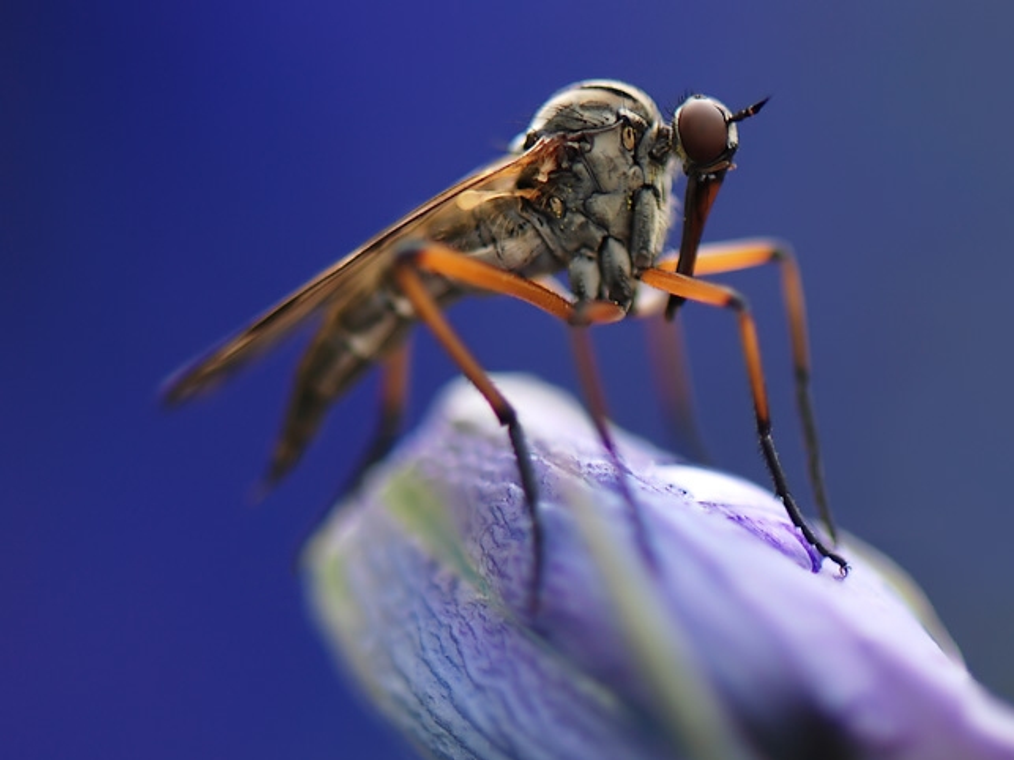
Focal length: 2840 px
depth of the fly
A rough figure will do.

45 millimetres.

